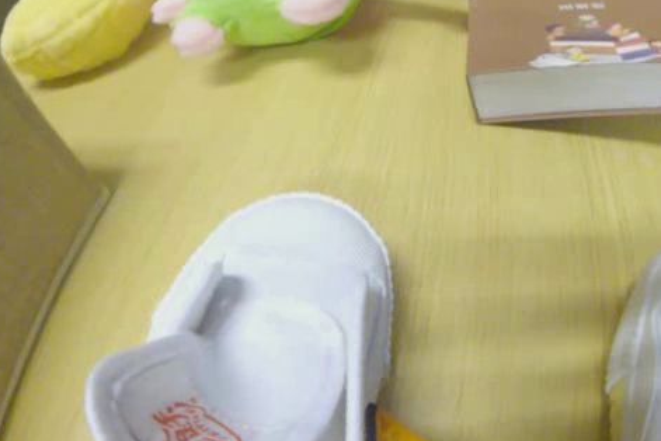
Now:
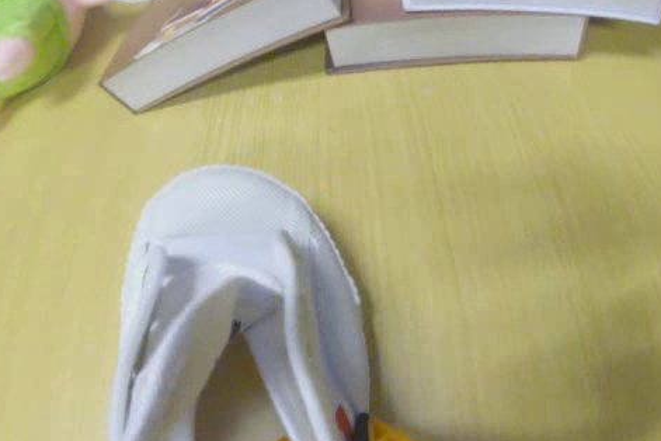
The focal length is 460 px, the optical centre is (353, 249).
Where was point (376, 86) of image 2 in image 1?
out of view
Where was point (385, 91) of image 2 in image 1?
out of view
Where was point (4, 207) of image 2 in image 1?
[277, 183]
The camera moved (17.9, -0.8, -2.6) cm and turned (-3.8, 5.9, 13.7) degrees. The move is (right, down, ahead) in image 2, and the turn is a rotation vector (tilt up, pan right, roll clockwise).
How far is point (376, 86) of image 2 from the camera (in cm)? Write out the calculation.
Same point in image 1: out of view, so can't triangulate
Depth by eye ≈ 26.5 cm
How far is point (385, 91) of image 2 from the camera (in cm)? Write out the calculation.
Same point in image 1: out of view, so can't triangulate
Depth by eye ≈ 26.1 cm
